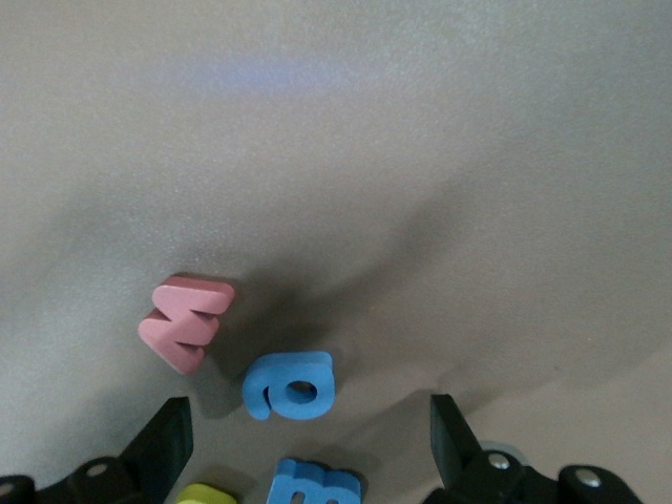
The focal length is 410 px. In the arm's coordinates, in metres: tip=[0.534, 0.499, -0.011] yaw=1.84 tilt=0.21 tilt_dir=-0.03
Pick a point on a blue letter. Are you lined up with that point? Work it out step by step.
Blue letter: pixel (276, 377)
Spot straight below the gripper: (311, 401)
Gap right in the picture ≈ -0.009 m
Gap up in the picture ≈ 0.022 m
Picture right, in the arm's axes = (cos(yaw), sin(yaw)) = (cos(1.84), sin(1.84)) = (-0.266, 0.964)
Picture up, in the arm's axes = (-sin(yaw), cos(yaw)) = (-0.964, -0.266)
Move = gap right × picture right + gap up × picture up = -0.009 × (-0.266, 0.964) + 0.022 × (-0.964, -0.266) = (-0.019, -0.015) m
New position = tip + move = (0.534, 0.499) + (-0.019, -0.015) = (0.515, 0.484) m
Distance to move = √((-0.019)² + (-0.015)²) = 0.024 m
Lined up (within 0.02 m)? 0.024 ≥ 0.02, so no
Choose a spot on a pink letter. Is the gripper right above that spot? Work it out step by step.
Pink letter: pixel (183, 324)
Spot straight below the gripper: (311, 401)
Gap right in the picture ≈ -0.040 m
Gap up in the picture ≈ 0.042 m
Picture right, in the arm's axes = (cos(yaw), sin(yaw)) = (cos(1.84), sin(1.84)) = (-0.266, 0.964)
Picture up, in the arm's axes = (-sin(yaw), cos(yaw)) = (-0.964, -0.266)
Move = gap right × picture right + gap up × picture up = -0.040 × (-0.266, 0.964) + 0.042 × (-0.964, -0.266) = (-0.030, -0.050) m
New position = tip + move = (0.534, 0.499) + (-0.030, -0.050) = (0.504, 0.449) m
Distance to move = √((-0.030)² + (-0.050)²) = 0.058 m
Lined up (within 0.02 m)? 0.058 ≥ 0.02, so no
